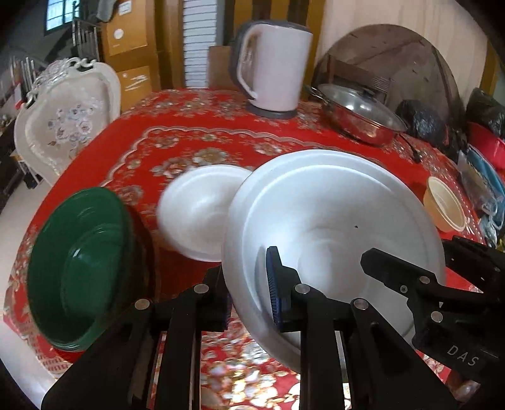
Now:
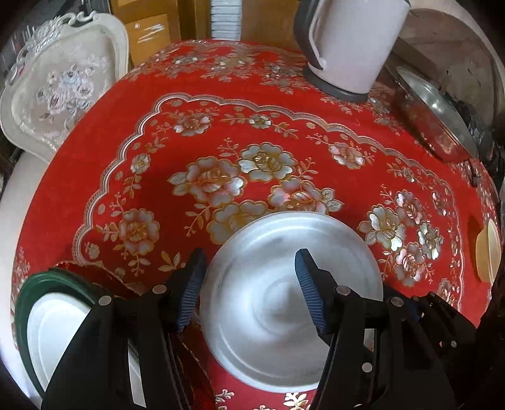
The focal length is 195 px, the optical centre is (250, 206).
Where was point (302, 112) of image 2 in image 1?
[238, 129]
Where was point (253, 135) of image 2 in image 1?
[203, 144]
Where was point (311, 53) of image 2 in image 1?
[242, 88]
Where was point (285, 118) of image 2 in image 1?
[226, 134]
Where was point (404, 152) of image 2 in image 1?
[323, 142]
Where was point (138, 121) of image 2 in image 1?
[132, 143]
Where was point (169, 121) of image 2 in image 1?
[152, 142]
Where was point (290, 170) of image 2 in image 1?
[224, 159]
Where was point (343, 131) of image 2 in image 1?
[267, 136]
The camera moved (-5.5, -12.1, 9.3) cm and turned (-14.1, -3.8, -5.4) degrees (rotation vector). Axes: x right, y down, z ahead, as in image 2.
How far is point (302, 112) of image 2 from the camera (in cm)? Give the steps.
Match in image 1: (238, 129)
Lens distortion: too large to triangulate
Depth ≈ 24.7 cm
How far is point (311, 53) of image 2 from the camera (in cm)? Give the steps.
Match in image 1: (242, 88)
Lens distortion: too large to triangulate
Depth ≈ 21.4 cm
